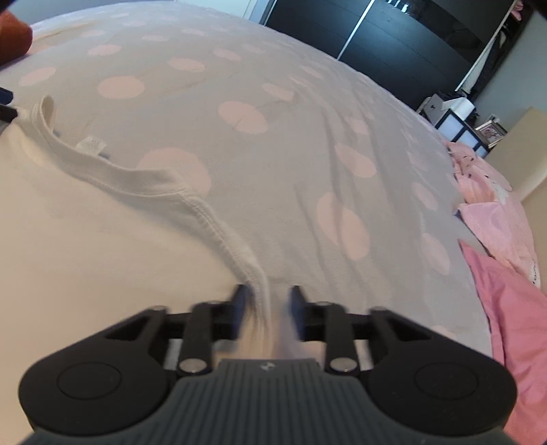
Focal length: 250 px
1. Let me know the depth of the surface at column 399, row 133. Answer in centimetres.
Roughly 58.4 centimetres from the viewpoint.
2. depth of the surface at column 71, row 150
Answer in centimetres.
That's 16.0 centimetres.
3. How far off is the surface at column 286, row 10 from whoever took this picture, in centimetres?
153.2 centimetres or so.
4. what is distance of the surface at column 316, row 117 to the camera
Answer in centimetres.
Close to 40.2 centimetres.
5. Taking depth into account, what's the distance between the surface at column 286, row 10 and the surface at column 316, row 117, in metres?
It comes to 1.982 metres.
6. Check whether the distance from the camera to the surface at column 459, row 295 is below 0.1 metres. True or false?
False
